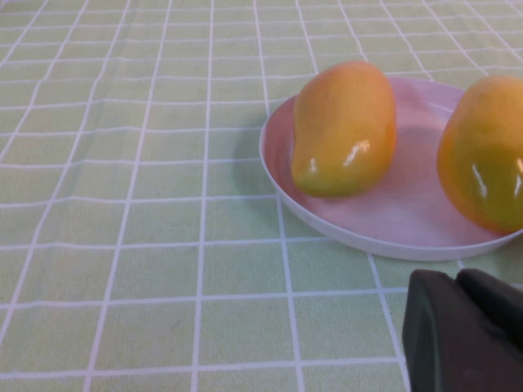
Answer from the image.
Q: If the image were cropped to keep only x < width / 2, would the yellow fruit at [344, 149] be cut out?
A: yes
Q: Does the yellow fruit at [344, 149] fall inside the left half of the frame?
A: no
